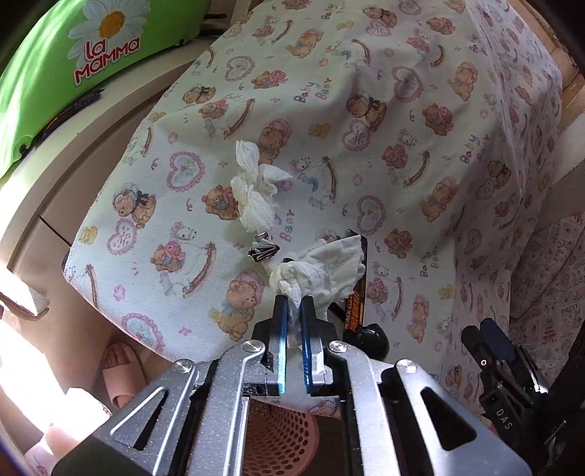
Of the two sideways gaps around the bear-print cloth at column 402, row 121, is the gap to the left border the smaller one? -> No.
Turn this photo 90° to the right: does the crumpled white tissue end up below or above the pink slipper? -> Below.
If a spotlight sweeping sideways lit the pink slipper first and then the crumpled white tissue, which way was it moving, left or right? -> Right.
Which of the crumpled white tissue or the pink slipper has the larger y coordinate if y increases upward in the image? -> The crumpled white tissue.
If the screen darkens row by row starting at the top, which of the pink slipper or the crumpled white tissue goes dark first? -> The crumpled white tissue.
